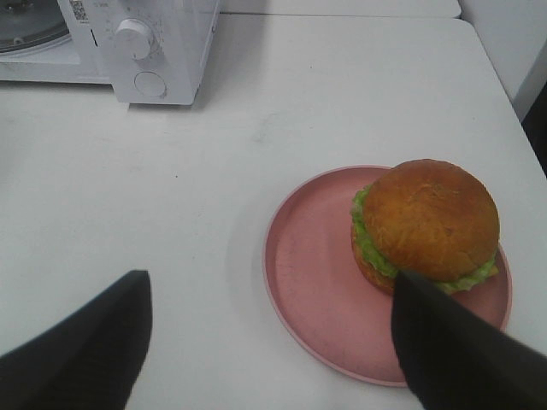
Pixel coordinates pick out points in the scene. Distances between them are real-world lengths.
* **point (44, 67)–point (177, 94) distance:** 16.1 cm
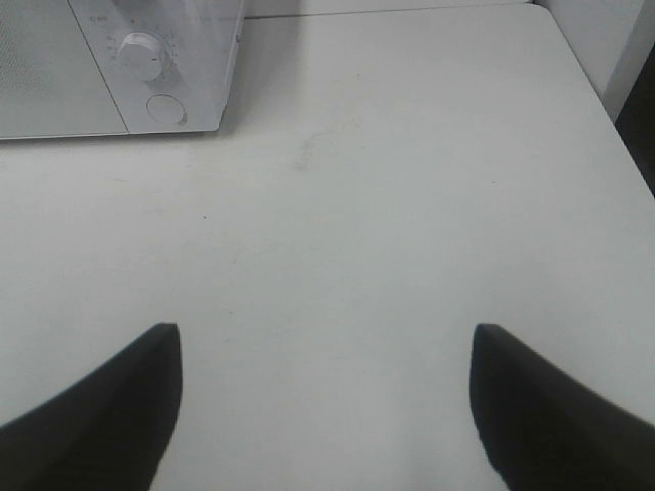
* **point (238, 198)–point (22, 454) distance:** 41.8 cm
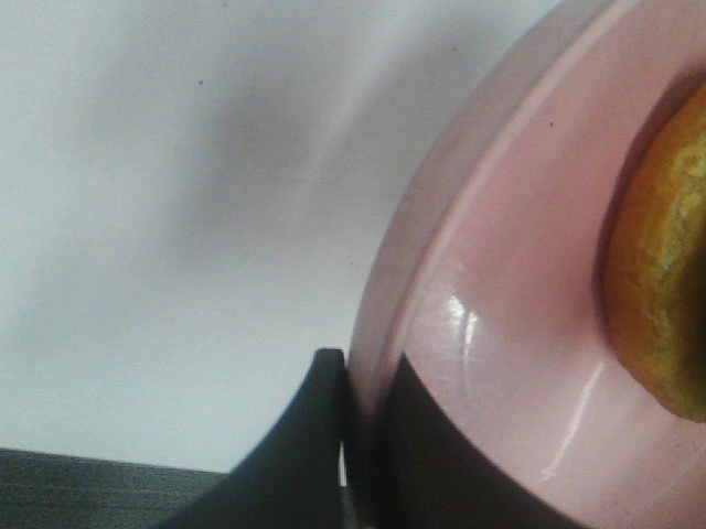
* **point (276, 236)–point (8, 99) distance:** 9.2 cm
